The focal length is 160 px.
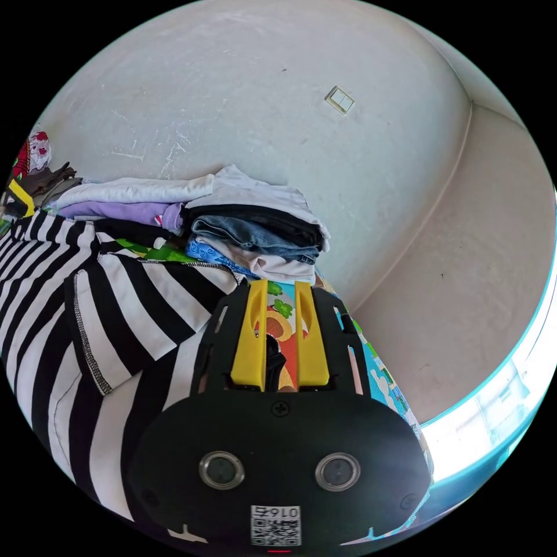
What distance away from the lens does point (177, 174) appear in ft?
1.681

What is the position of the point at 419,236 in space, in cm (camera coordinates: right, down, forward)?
(125.1, -42.7, 112.2)

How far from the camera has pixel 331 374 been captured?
0.199 feet

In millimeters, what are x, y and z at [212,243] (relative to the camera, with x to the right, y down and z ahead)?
(-162, -97, 366)

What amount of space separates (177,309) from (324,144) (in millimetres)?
855

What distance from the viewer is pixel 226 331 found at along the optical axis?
7.8cm

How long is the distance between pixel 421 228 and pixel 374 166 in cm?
85.9

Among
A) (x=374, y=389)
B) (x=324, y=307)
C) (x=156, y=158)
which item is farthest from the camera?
(x=156, y=158)

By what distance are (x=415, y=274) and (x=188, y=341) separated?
1598 millimetres

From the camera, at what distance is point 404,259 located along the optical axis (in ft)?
4.027

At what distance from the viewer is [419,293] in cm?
106.6

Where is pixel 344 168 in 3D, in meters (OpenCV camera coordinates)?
(0.332, -0.592, 0.681)

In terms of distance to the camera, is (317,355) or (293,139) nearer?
(317,355)

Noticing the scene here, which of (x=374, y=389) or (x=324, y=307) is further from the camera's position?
(x=374, y=389)

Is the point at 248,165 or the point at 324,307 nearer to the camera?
the point at 324,307

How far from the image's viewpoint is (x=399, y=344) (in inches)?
43.98

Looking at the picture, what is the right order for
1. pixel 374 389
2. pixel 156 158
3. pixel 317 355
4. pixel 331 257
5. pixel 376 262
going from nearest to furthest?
1. pixel 317 355
2. pixel 374 389
3. pixel 156 158
4. pixel 331 257
5. pixel 376 262

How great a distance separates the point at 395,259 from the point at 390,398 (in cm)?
137.3

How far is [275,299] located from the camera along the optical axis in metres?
0.418

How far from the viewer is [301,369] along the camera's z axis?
6.3 cm

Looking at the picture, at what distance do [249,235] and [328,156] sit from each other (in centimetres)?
65.3

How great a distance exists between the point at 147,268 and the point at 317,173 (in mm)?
783

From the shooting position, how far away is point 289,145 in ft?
1.836
